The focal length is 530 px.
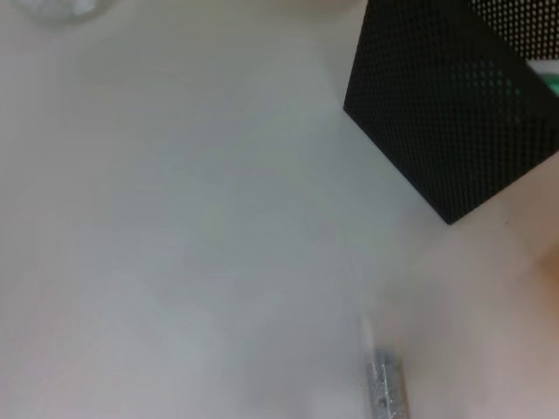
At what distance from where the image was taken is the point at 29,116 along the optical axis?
236 mm

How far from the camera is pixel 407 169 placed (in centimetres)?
22.2

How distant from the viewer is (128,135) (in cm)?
23.4

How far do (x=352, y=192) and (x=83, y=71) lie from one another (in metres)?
0.13

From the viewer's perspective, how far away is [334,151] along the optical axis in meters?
0.23

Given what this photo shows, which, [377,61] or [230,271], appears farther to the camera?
[230,271]

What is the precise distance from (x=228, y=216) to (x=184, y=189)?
2.3 cm

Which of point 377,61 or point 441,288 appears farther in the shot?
point 441,288

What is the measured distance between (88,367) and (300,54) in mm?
162

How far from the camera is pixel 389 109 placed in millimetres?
199

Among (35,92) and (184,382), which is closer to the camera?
(184,382)

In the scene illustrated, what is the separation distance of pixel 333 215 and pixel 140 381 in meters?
0.10

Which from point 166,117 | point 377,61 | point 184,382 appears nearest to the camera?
point 377,61

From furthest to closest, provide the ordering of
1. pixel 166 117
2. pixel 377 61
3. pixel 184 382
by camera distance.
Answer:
pixel 166 117, pixel 184 382, pixel 377 61

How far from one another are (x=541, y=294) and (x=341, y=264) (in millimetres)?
83

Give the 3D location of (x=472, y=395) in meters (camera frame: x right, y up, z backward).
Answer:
(0.074, -0.073, -0.210)

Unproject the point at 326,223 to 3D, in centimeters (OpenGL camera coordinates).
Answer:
(1.7, -0.6, -22.6)

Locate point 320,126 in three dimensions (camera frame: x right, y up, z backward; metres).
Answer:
(0.016, 0.038, -0.236)

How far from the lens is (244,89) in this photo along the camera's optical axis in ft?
0.79

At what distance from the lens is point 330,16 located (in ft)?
0.81

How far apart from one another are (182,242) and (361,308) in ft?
0.26

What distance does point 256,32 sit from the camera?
24.6 cm

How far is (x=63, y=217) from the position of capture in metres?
0.23
